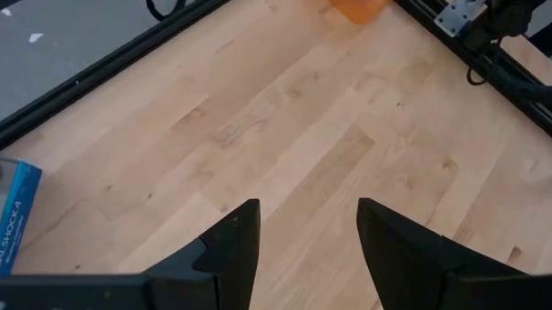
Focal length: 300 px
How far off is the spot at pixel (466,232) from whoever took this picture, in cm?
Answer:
Roughly 45.9 centimetres.
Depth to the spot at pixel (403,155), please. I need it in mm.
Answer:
Maybe 480 millimetres.
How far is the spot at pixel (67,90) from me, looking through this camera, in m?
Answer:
About 0.392 metres from the camera.
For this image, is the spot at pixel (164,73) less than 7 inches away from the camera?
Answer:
no
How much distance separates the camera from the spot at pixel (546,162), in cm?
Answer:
53.7 centimetres or so.
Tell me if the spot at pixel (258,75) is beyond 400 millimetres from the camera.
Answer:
yes
